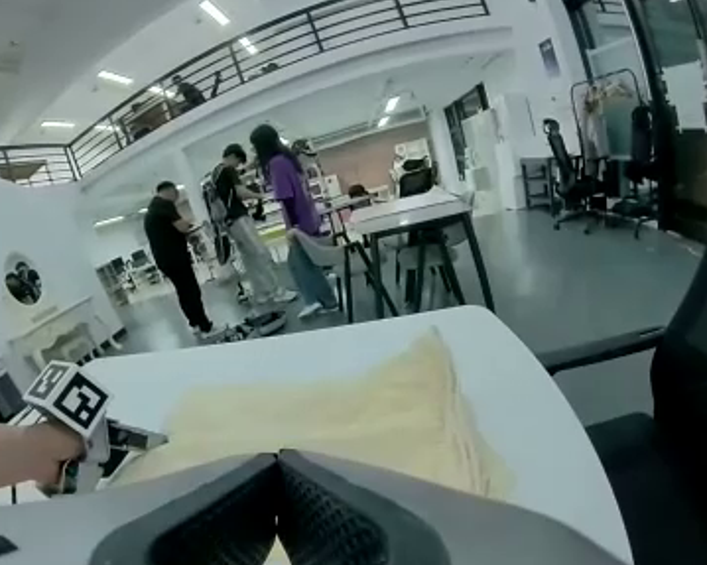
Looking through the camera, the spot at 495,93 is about 4.79 m away.
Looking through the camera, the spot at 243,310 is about 3.22 m away.
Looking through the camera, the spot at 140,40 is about 4.46 m away.
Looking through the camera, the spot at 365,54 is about 3.73 m away.
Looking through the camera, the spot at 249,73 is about 4.09 m away.
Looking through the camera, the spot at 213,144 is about 4.93 m away.
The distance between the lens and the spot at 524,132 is 4.07 m.
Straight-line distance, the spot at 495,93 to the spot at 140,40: 7.21 m.
